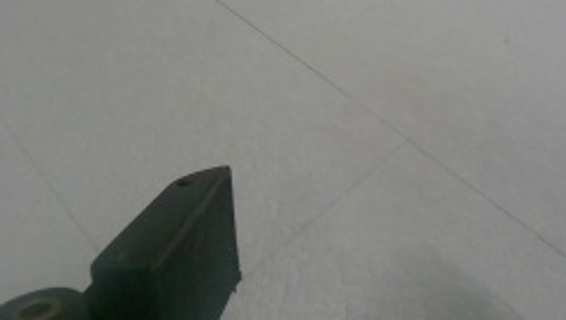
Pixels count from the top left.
| 3D distance between the point at [75, 202] and the point at [15, 207] | 1.9cm. |
| the point at [15, 207] depth value | 17.2cm. |
| d(the point at [335, 40], the point at [314, 284]) | 9.8cm. |
| the point at [75, 202] depth (from camera) | 16.9cm. |
| the point at [335, 40] z-depth | 19.4cm. |
| point-to-point distance the point at [395, 24]–the point at [170, 142] | 9.6cm. |
| sensor-to-point at [314, 284] distance | 13.8cm. |
| the point at [295, 66] camera depth | 18.9cm. |
